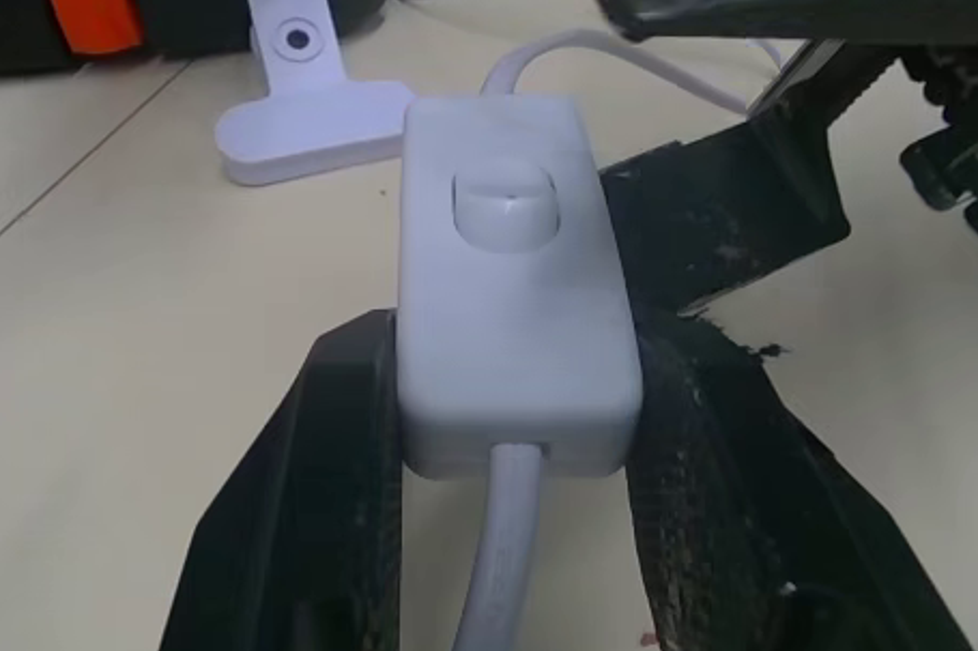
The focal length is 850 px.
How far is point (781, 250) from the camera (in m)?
0.132
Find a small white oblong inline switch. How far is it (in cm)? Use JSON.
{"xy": [506, 209], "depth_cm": 9.2}
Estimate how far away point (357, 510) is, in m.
0.065
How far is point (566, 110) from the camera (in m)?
0.110
